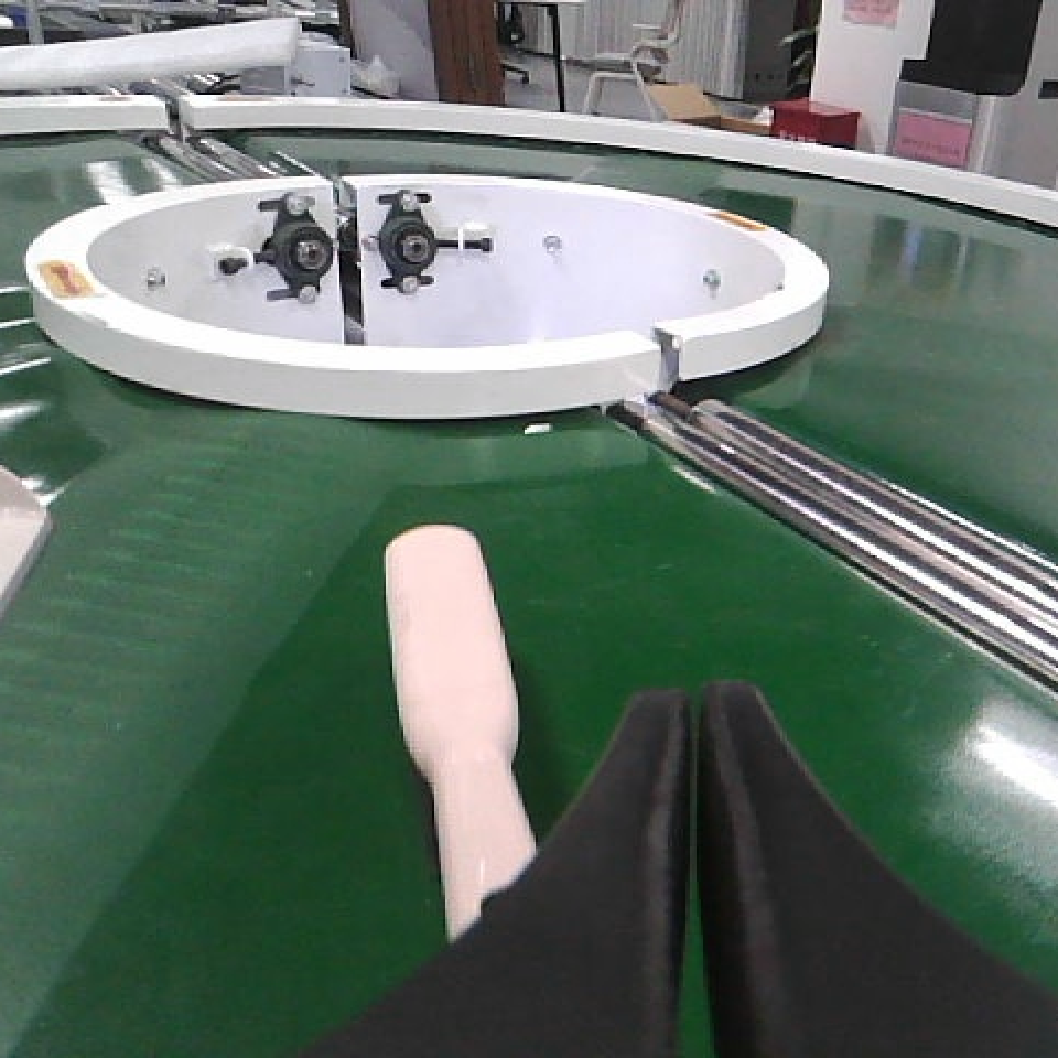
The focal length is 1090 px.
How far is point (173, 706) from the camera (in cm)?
42.1
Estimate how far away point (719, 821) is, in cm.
9.4
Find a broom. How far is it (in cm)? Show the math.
Pixel: (457, 675)
Opposite edges: (405, 738), (517, 715)
Size in pixels = √((517 - 405)² + (738 - 715)²) = 114 px
Real size ≈ 3.5 cm
Depth = focal length × real size / size in pixels = 1090 × 3.5 / 114 = 33.5 cm
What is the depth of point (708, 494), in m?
0.625
